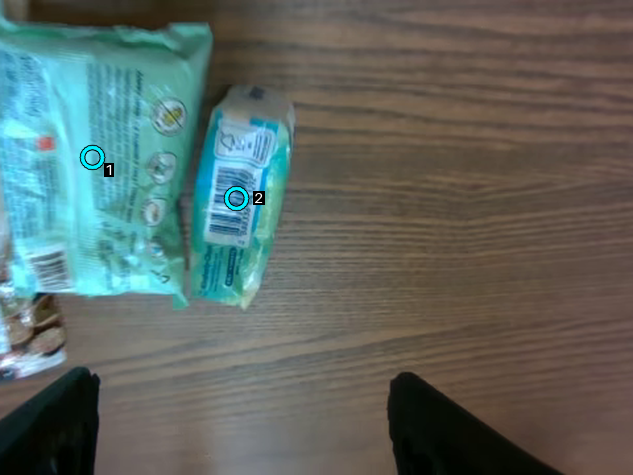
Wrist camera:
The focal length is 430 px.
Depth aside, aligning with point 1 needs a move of 59 mm to the left and 33 mm up.
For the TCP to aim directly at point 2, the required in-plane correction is 6 mm to the left and 23 mm up.
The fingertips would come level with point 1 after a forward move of 80 mm.
